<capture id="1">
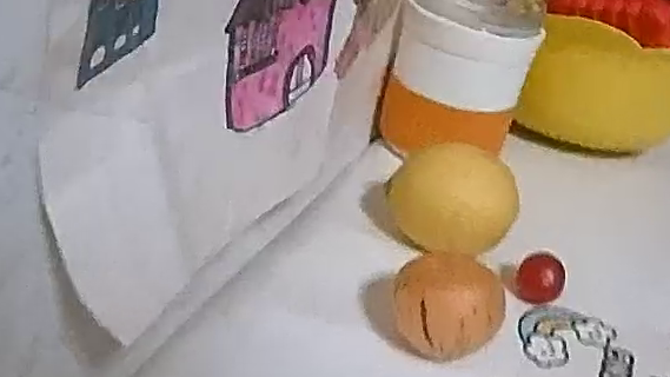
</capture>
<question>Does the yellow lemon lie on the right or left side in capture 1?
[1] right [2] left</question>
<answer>1</answer>
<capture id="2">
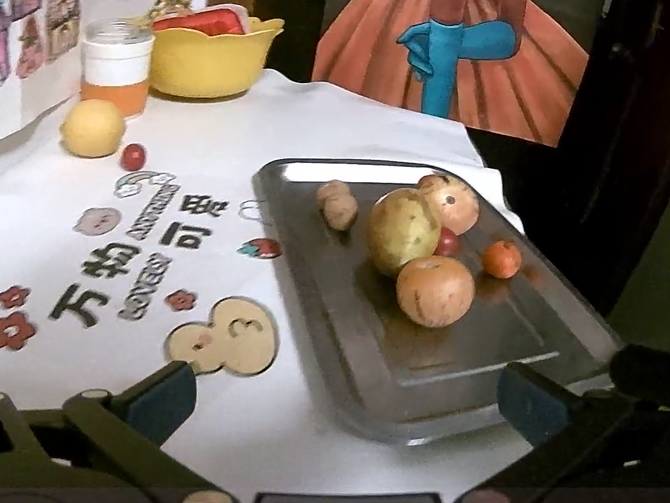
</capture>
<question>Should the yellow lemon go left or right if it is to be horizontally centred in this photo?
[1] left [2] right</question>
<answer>2</answer>
